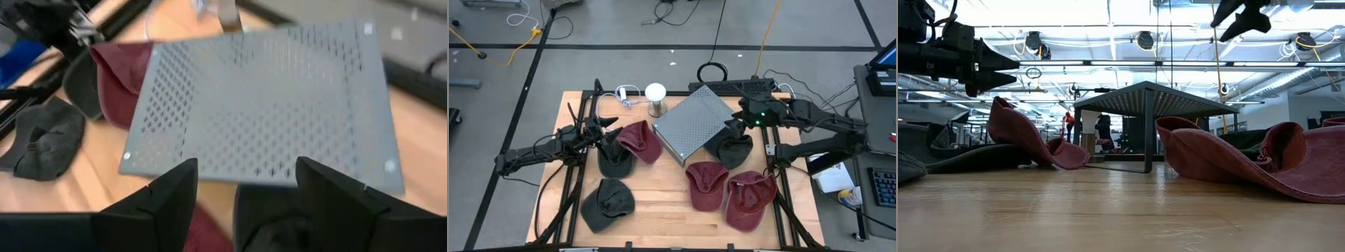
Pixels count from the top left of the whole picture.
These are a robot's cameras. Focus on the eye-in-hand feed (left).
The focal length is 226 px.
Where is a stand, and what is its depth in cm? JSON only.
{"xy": [265, 105], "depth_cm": 26.7}
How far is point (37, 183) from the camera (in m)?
0.506
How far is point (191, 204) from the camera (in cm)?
9.1
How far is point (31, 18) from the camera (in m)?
0.382
